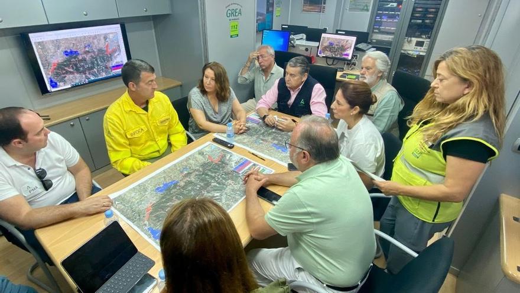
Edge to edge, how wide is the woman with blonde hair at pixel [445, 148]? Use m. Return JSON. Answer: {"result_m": 0.40}
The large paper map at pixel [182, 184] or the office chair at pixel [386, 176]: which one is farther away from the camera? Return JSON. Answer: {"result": "office chair"}
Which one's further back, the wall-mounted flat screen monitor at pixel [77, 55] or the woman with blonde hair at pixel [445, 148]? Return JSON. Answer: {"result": "wall-mounted flat screen monitor"}
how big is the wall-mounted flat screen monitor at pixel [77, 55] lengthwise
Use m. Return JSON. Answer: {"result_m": 0.94}
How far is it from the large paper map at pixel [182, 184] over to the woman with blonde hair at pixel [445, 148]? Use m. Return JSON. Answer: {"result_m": 1.35}
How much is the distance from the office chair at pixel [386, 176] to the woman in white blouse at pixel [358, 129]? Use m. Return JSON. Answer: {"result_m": 0.38}
